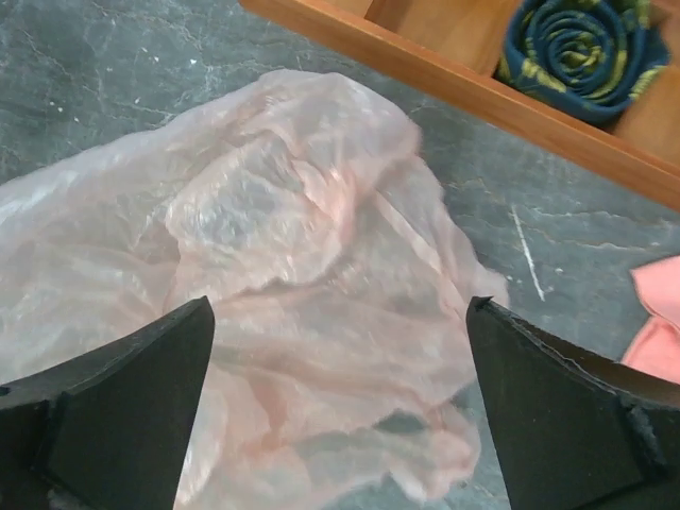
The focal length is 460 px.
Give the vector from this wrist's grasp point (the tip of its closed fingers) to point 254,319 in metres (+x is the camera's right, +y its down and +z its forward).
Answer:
(-0.047, 0.018, 0.105)

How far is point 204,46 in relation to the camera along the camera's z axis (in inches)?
12.67

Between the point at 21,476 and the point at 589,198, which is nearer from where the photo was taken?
the point at 21,476

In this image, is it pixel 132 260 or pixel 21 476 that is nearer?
pixel 21 476

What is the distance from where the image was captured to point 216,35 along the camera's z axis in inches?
12.66

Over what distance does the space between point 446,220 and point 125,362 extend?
21.9 centimetres

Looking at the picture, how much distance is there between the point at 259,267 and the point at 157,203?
73 millimetres

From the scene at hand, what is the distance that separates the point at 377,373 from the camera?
0.890 ft

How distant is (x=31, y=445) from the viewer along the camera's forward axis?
6.4 cm

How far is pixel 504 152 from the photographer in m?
0.32

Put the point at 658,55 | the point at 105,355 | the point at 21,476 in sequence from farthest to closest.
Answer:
the point at 658,55 > the point at 105,355 > the point at 21,476

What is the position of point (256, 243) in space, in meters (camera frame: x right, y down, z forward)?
(-0.045, -0.006, 0.248)

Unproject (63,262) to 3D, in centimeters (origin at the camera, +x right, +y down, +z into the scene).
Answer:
(-15.1, 0.4, 25.1)

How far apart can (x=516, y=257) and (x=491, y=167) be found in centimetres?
6.5

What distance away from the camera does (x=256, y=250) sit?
24.9cm

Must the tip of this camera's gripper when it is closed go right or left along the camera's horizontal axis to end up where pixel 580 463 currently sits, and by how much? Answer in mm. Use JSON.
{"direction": "right", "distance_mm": 42}

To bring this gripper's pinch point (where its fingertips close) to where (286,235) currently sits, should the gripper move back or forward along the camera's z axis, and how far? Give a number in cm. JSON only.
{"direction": "forward", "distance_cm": 9.8}

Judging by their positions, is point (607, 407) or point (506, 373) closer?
point (607, 407)

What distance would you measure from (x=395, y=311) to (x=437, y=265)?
37mm

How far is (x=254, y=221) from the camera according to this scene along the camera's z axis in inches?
9.73

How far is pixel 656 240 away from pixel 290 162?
25.6 centimetres

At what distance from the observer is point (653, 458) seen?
6.0 cm

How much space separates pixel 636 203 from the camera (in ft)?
1.03

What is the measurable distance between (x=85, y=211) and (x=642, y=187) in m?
0.34

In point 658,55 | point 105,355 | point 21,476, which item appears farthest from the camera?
point 658,55

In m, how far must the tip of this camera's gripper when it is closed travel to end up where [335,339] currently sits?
0.12

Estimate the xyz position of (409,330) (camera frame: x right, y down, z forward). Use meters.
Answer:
(0.041, 0.045, 0.273)
